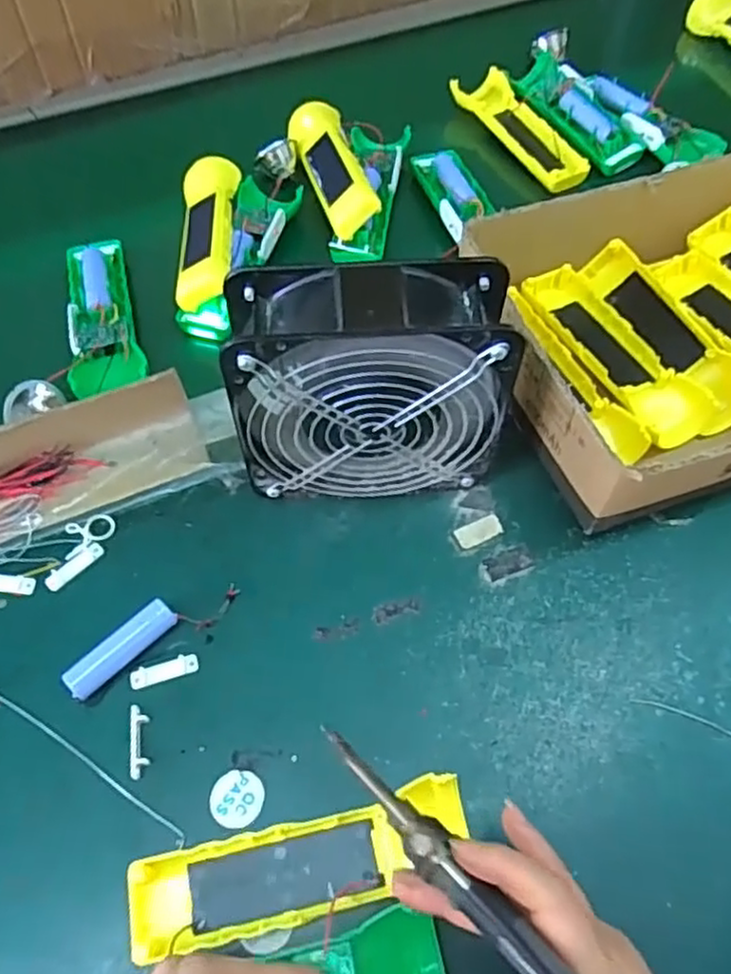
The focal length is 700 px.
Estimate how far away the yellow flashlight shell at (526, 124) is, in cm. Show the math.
Edges: (456, 79), (569, 191)
True size ~ 15.0 cm
Size in pixels = sqrt((569 - 456)**2 + (191 - 79)**2) = 159 px
Distance from the camera = focal length * true size / size in pixels = 700 * 15.0 / 159 = 66.0 cm
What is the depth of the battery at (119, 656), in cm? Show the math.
Edges: (69, 692), (170, 608)
True size ~ 7.4 cm
Size in pixels = sqrt((170 - 69)**2 + (692 - 608)**2) = 131 px
Distance from the camera = focal length * true size / size in pixels = 700 * 7.4 / 131 = 39.5 cm
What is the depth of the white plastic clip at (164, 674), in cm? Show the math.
Edges: (129, 681), (198, 660)
True size ~ 4.1 cm
Size in pixels = sqrt((198 - 129)**2 + (681 - 660)**2) = 72 px
Distance from the camera = focal length * true size / size in pixels = 700 * 4.1 / 72 = 39.9 cm
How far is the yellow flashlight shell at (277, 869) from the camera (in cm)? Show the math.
Edges: (129, 922), (466, 822)
True size ~ 17.0 cm
Size in pixels = sqrt((466 - 129)**2 + (922 - 822)**2) = 352 px
Distance from the camera = focal length * true size / size in pixels = 700 * 17.0 / 352 = 33.8 cm
